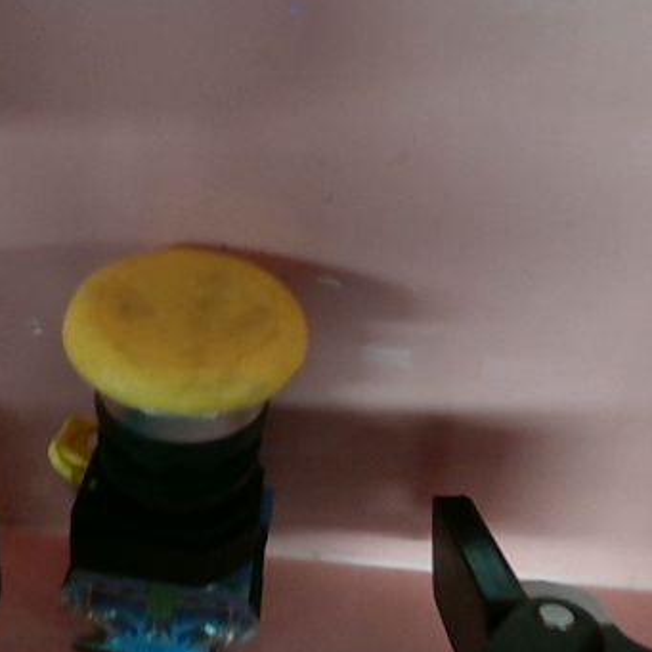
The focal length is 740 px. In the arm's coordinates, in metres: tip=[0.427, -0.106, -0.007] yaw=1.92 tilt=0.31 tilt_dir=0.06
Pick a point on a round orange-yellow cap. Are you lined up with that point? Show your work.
Round orange-yellow cap: pixel (186, 331)
Going straight down, the gripper lands at: (216, 511)
Error right in the picture ≈ 0.000 m
Error up in the picture ≈ 0.059 m
Picture right, in the arm's axes = (cos(yaw), sin(yaw)) = (cos(1.92), sin(1.92)) = (-0.342, 0.940)
Picture up, in the arm's axes = (-sin(yaw), cos(yaw)) = (-0.940, -0.342)
Move = error right × picture right + error up × picture up = 0.000 × (-0.342, 0.940) + 0.059 × (-0.940, -0.342) = (-0.055, -0.020) m
Goal = tip + move = (0.427, -0.106) + (-0.055, -0.020) = (0.372, -0.126) m
Length of the move = √((-0.055)² + (-0.020)²) = 0.059 m
Lined up (within 0.02 m)? 0.059 ≥ 0.02, so no
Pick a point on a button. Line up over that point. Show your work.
Button: pixel (205, 586)
Going straight down, the gripper lands at: (216, 511)
Error right in the picture ≈ 0.002 m
Error up in the picture ≈ 0.011 m (measured in the arm's xy plane; from this camera angle, the point appears below the landing spot)
Picture right, in the arm's axes = (cos(yaw), sin(yaw)) = (cos(1.92), sin(1.92)) = (-0.342, 0.940)
Picture up, in the arm's axes = (-sin(yaw), cos(yaw)) = (-0.940, -0.342)
Move = error right × picture right + error up × picture up = 0.002 × (-0.342, 0.940) + 0.011 × (-0.940, -0.342) = (-0.011, -0.002) m
Goal = tip + move = (0.427, -0.106) + (-0.011, -0.002) = (0.416, -0.108) m
Length of the move = √((-0.011)² + (-0.002)²) = 0.011 m
Lined up already (within 0.02 m)? 0.011 < 0.02, so yes
